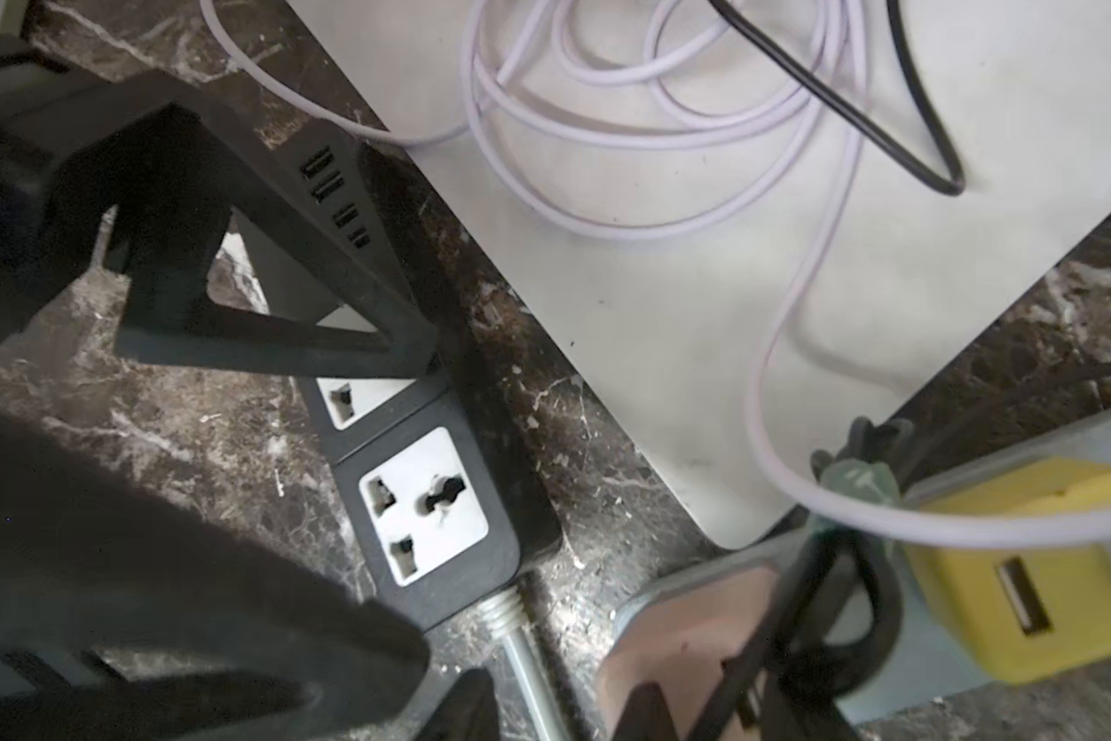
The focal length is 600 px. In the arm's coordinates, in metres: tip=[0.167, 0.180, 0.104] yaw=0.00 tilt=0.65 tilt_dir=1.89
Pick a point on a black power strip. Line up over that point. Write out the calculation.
Black power strip: at (425, 451)
Where the gripper would land: (664, 649)
Error right in the picture ≈ -0.081 m
Error up in the picture ≈ 0.036 m
Picture right, in the arm's axes = (cos(yaw), sin(yaw)) = (cos(0.00), sin(0.00)) = (1.000, 0.000)
Picture up, in the arm's axes = (-sin(yaw), cos(yaw)) = (0.000, 1.000)
Move = error right · picture right + error up · picture up = -0.081 · (1.000, 0.000) + 0.036 · (0.000, 1.000) = (-0.081, 0.036) m
Target = tip + move = (0.167, 0.180) + (-0.081, 0.036) = (0.086, 0.216) m
Distance to move = √((-0.081)² + 0.036²) = 0.089 m
Lined up already (within 0.02 m)? 0.089 ≥ 0.02, so no
